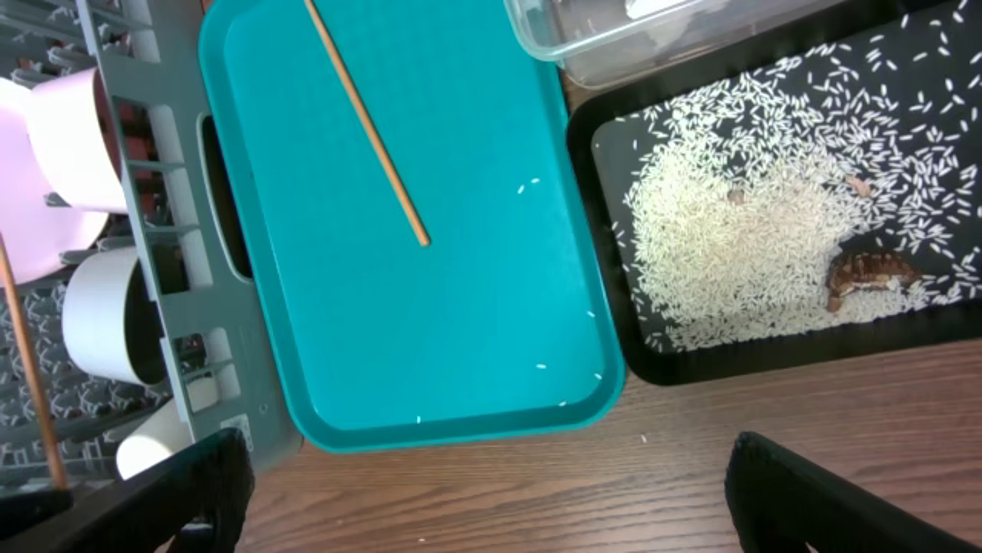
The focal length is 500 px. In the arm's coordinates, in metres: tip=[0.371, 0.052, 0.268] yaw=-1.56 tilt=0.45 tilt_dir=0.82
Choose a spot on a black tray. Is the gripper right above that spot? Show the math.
Black tray: pixel (936, 324)
Spot straight below the gripper: (613, 280)
Gap right in the image ≈ 0.179 m
Gap up in the image ≈ -0.015 m
Image right, in the arm's axes = (cos(yaw), sin(yaw)) = (cos(-1.56), sin(-1.56)) = (0.011, -1.000)
Image up, in the arm's axes = (-sin(yaw), cos(yaw)) = (1.000, 0.011)
Move = gap right * image right + gap up * image up = 0.179 * (0.011, -1.000) + (-0.015) * (1.000, 0.011) = (-0.013, -0.179) m
Goal = tip + move = (0.371, 0.052) + (-0.013, -0.179) = (0.358, -0.127) m
Length of the move = sqrt((-0.013)^2 + (-0.179)^2) = 0.179 m
Lined up (within 0.02 m)? 0.179 >= 0.02, so no
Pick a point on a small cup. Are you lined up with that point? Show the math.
Small cup: pixel (111, 321)
Spot straight below the gripper: (613, 280)
Gap right in the image ≈ -0.337 m
Gap up in the image ≈ -0.032 m
Image right, in the arm's axes = (cos(yaw), sin(yaw)) = (cos(-1.56), sin(-1.56)) = (0.011, -1.000)
Image up, in the arm's axes = (-sin(yaw), cos(yaw)) = (1.000, 0.011)
Move = gap right * image right + gap up * image up = -0.337 * (0.011, -1.000) + (-0.032) * (1.000, 0.011) = (-0.036, 0.337) m
Goal = tip + move = (0.371, 0.052) + (-0.036, 0.337) = (0.335, 0.389) m
Length of the move = sqrt((-0.036)^2 + 0.337^2) = 0.339 m
Lined up (within 0.02 m)? 0.339 >= 0.02, so no
